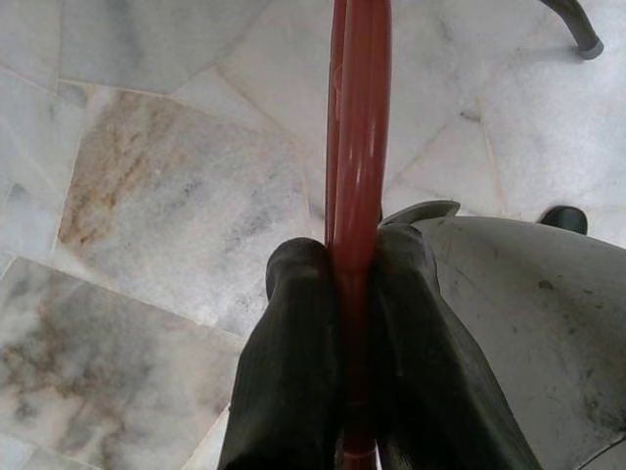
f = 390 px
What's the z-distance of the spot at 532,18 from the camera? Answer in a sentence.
The spot at 532,18 is at a depth of 53.9 centimetres.
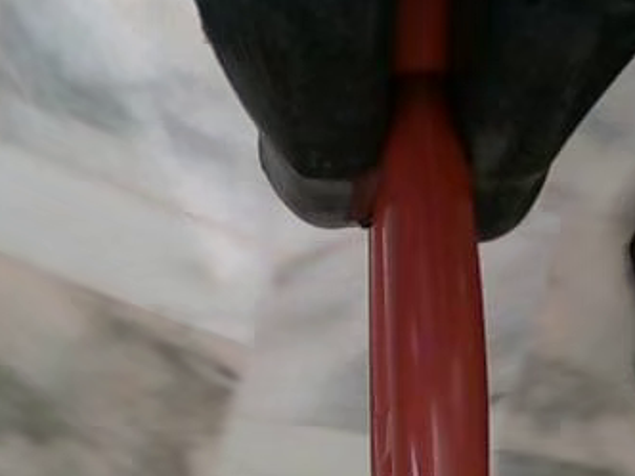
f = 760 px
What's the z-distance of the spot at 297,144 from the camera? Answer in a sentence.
The spot at 297,144 is at a depth of 7.7 centimetres.
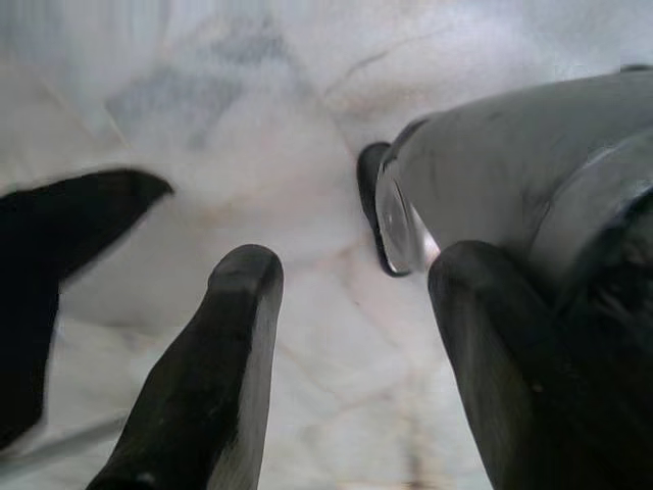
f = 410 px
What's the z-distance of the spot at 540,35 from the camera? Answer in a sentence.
The spot at 540,35 is at a depth of 50.4 centimetres.
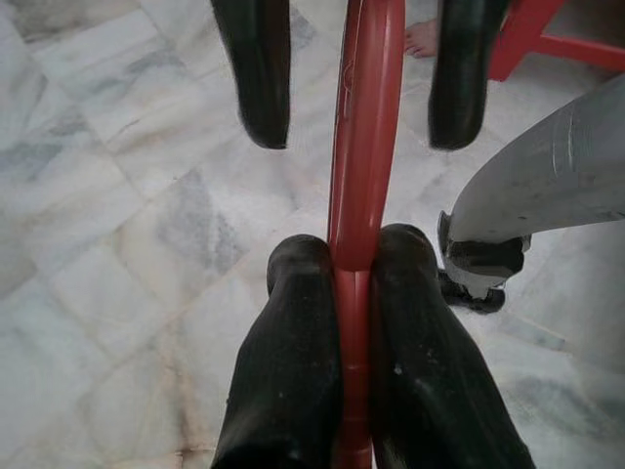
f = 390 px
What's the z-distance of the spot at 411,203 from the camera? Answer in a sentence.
The spot at 411,203 is at a depth of 85.0 centimetres.
